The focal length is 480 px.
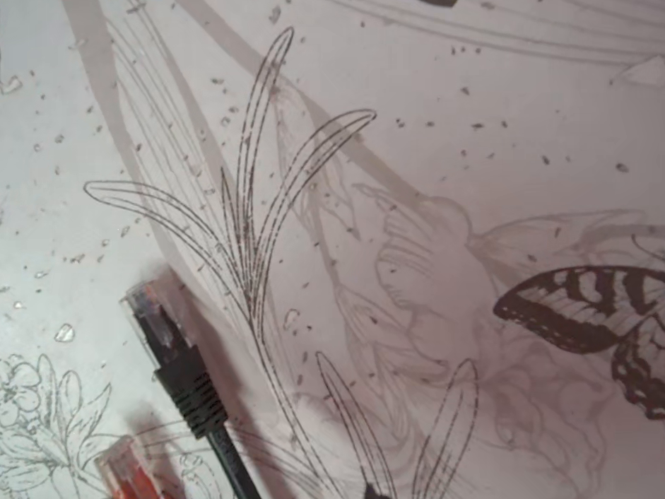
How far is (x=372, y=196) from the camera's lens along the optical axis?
13.8 centimetres

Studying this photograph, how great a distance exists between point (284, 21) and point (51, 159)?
76 millimetres

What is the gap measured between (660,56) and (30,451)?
0.677 ft

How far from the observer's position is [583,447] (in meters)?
0.150

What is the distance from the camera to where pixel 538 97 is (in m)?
0.139

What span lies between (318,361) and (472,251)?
5.2cm

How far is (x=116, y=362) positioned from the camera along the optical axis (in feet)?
0.445

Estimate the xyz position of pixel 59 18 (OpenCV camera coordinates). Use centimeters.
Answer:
(-7.8, -6.2, 12.4)

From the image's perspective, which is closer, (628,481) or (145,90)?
(145,90)

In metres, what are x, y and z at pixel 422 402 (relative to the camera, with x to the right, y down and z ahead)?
(0.024, 0.041, 0.145)

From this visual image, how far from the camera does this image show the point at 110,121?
12.9cm

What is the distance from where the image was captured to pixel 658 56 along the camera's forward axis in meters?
0.141

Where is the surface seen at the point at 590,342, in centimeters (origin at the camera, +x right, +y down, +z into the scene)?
(6.8, 2.4, 14.7)

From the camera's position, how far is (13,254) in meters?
0.130

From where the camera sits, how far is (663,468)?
15.2 centimetres

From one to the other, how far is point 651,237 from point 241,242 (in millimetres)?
109

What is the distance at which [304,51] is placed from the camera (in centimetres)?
13.2

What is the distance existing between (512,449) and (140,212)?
0.125 meters

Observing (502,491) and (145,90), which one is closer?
(145,90)

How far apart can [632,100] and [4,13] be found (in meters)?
0.172
